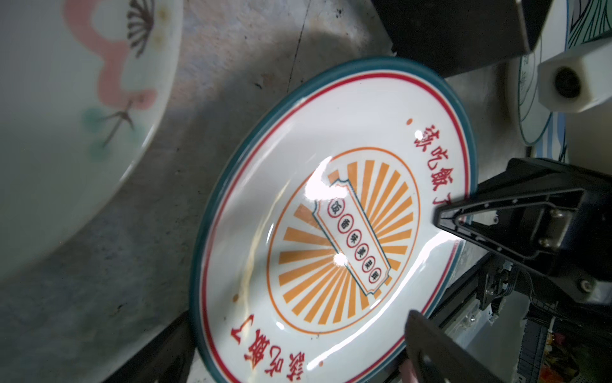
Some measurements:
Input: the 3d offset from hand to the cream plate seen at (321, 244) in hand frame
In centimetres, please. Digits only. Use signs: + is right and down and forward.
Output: 1.3, -0.7, 4.1
